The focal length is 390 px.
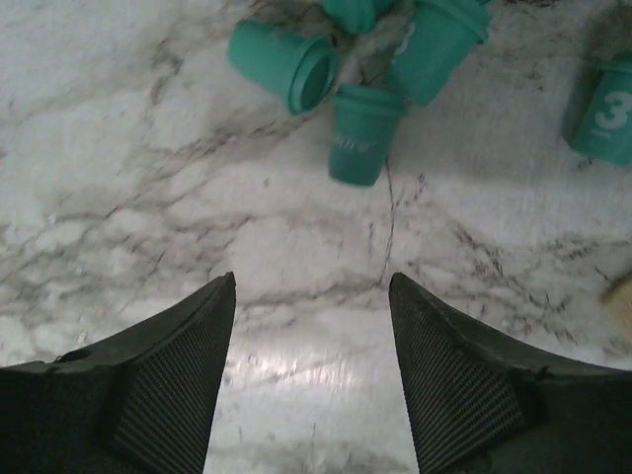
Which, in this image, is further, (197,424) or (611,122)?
(611,122)

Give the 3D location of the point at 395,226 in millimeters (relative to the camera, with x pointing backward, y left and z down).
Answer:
(-208, -41, -7)

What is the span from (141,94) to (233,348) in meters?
0.152

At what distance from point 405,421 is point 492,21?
0.221 metres

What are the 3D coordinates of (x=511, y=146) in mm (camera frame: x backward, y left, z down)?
(-193, -97, -46)

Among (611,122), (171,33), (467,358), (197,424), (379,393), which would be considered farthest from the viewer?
(379,393)

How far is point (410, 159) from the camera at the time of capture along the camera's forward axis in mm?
199

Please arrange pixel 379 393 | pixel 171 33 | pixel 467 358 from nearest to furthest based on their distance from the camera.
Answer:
pixel 467 358 → pixel 171 33 → pixel 379 393

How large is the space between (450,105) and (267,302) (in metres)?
0.144

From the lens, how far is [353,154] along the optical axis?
0.576ft

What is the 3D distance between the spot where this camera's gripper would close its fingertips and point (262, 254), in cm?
7.5

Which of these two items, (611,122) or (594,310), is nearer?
(611,122)

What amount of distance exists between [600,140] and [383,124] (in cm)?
9.5

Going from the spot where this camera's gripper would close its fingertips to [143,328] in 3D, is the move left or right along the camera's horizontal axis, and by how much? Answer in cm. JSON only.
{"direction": "left", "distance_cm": 3.6}

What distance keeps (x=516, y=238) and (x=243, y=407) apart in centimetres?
18.8

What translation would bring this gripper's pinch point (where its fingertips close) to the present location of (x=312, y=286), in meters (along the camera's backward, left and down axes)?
(-0.071, -0.003, 0.009)

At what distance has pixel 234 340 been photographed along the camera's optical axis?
232 mm

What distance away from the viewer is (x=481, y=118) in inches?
7.55

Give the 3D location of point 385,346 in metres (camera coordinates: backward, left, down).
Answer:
(-0.223, -0.039, 0.062)

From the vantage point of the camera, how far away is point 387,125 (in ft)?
0.562

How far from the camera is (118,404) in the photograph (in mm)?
63

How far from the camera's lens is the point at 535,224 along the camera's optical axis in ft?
0.656

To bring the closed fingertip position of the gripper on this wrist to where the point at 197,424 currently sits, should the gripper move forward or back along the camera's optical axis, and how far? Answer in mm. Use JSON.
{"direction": "back", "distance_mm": 45}

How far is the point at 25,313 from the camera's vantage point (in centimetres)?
24.2

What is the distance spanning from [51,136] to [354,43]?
0.570 feet

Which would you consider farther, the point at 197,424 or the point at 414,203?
the point at 414,203

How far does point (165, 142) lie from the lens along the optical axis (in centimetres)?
21.0
